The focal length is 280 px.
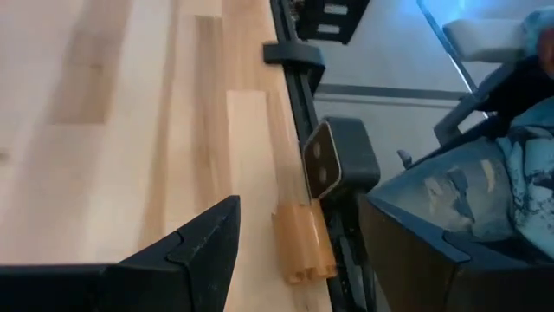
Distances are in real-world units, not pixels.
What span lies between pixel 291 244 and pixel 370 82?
5.342ft

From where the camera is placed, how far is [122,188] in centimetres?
18.2

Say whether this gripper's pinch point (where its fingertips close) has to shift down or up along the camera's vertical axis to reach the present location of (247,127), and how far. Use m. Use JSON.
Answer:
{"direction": "up", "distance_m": 0.044}

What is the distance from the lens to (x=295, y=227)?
16.6 cm

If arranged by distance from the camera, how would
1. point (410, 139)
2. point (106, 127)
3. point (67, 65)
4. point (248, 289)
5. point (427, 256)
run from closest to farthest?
point (427, 256)
point (248, 289)
point (106, 127)
point (67, 65)
point (410, 139)

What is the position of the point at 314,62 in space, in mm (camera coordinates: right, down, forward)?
(35, -92, 269)

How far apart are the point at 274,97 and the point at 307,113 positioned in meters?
0.03

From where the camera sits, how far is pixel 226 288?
0.09 m

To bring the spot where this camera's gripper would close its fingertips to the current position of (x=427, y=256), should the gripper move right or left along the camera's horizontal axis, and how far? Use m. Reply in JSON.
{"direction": "right", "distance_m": 0.025}

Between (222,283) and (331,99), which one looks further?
(331,99)

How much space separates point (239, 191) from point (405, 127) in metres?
1.49

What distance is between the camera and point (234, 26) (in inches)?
11.32

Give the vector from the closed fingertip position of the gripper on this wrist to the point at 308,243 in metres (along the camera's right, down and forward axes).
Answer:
(0.007, 0.029, 0.051)

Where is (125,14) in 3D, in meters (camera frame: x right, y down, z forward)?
(-0.147, -0.138, 0.265)

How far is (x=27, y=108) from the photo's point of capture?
19.7 centimetres

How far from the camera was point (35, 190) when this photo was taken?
0.17 meters

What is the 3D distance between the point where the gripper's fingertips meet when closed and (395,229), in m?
0.04

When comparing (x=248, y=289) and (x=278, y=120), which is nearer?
(x=248, y=289)

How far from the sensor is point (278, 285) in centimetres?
17.1

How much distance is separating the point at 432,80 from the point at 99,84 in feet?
6.39

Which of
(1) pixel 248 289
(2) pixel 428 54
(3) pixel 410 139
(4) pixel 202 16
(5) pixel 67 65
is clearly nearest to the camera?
(1) pixel 248 289

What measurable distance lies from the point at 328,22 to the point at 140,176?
494mm

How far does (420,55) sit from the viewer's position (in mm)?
1873

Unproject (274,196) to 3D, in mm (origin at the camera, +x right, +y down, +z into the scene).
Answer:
(-3, 27, 201)

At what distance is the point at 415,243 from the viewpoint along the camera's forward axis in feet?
0.23

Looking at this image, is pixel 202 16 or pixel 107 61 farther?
pixel 202 16

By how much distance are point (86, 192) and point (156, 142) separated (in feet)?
0.18
